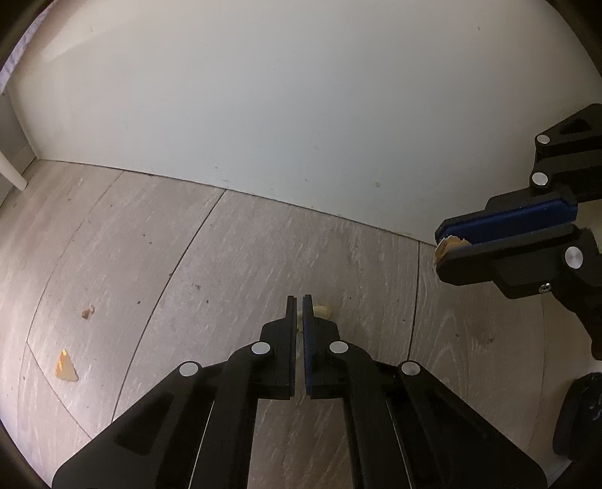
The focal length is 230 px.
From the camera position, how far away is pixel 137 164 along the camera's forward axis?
1.007ft

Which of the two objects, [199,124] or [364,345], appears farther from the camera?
[199,124]

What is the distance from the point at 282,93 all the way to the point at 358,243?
165 millimetres

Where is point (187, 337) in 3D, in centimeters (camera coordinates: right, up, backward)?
(-10.4, -8.7, -18.3)

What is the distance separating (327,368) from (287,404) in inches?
4.60

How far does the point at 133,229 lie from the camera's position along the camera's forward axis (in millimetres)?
254

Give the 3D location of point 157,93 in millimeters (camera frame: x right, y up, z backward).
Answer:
(-163, 172, -185)

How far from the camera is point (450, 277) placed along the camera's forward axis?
9.5cm

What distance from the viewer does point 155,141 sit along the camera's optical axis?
25.3cm

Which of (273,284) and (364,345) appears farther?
(273,284)

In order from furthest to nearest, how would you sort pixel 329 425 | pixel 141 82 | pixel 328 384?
pixel 141 82
pixel 329 425
pixel 328 384

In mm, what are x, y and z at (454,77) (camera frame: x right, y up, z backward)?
(107, 115, -100)

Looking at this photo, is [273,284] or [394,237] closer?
[273,284]

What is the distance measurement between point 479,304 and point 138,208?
46.0cm

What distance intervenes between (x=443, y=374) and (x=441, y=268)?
14.4 centimetres

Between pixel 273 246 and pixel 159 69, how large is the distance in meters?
0.24

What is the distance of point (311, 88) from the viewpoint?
0.15 meters

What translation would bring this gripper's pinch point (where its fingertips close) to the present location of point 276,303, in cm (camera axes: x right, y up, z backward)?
(-2.0, -1.9, -7.3)

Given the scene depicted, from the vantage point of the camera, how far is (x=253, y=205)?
269 mm

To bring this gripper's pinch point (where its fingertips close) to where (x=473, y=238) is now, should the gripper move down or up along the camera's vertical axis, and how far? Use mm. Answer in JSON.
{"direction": "up", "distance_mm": 38}

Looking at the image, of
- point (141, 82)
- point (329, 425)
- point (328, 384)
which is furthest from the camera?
point (141, 82)

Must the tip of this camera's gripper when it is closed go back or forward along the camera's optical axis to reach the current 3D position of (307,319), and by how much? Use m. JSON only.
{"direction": "back", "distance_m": 0.026}

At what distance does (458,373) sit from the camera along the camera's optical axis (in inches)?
6.19

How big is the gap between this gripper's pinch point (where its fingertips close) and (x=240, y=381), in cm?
7.1

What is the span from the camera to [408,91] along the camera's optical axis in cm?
12.6

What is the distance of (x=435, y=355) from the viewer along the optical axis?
0.17 metres

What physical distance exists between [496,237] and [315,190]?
0.19 metres
